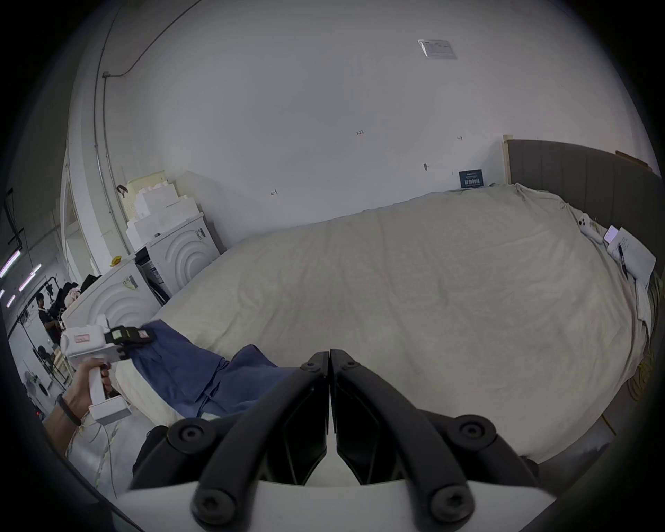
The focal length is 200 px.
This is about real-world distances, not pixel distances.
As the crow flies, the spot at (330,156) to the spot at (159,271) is 1216mm.
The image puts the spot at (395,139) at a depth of 955mm.
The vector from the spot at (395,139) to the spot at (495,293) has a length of 1023mm.
